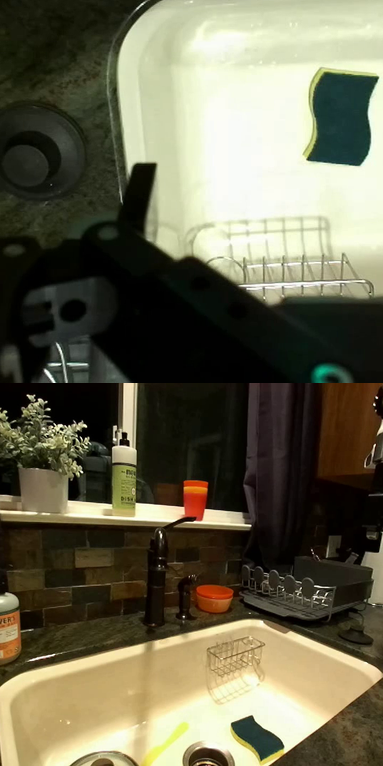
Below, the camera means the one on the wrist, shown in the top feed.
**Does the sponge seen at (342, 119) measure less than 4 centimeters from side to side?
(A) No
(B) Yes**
A

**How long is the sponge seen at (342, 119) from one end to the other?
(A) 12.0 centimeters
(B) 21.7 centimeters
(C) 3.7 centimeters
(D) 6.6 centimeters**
A

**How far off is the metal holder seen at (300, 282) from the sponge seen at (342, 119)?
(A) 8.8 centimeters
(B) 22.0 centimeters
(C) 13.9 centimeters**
B

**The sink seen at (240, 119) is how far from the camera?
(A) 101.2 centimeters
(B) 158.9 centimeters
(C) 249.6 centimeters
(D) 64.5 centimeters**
D

